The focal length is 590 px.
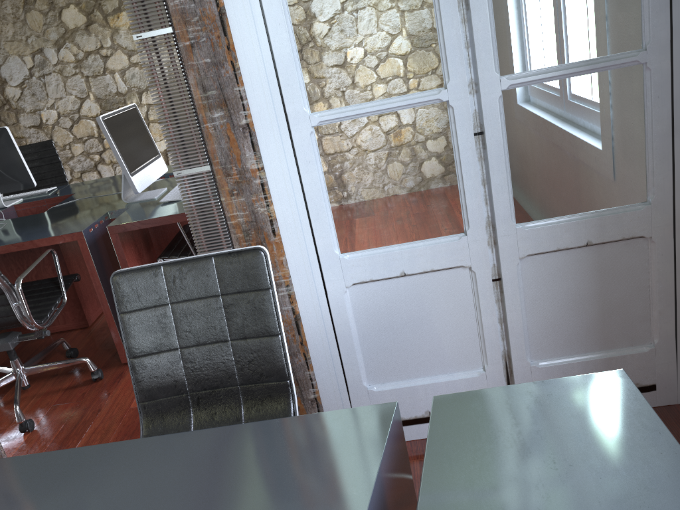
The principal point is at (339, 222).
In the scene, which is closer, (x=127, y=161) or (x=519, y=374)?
(x=519, y=374)

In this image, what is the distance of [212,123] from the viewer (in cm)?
171

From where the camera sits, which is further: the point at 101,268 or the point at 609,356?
the point at 101,268

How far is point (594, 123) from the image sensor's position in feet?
5.57

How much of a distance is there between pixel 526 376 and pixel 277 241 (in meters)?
0.95

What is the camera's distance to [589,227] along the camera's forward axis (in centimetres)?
179

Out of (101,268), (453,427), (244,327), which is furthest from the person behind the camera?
(101,268)

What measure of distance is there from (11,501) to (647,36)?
1.88 metres

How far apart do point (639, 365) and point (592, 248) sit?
0.45 meters

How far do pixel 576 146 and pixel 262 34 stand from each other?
0.96 meters

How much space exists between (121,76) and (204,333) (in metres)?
3.65

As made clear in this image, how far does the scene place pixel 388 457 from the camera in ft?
3.66

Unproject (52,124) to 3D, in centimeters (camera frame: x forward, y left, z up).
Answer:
(476, 233, 79)

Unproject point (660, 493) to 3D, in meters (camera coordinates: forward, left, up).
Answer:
(0.89, -0.48, -0.41)

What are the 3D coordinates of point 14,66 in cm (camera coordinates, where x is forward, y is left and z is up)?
(461, 255, 122)

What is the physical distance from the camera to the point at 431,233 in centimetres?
182

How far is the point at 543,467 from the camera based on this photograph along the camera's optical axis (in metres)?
0.98

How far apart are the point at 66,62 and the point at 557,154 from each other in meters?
4.12

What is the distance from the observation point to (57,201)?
147 inches

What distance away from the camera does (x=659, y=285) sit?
1.84 meters

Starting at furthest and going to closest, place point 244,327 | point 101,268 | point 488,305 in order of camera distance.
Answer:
point 101,268
point 488,305
point 244,327

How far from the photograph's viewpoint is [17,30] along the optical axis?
4.53 metres

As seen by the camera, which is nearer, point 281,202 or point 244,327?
point 244,327
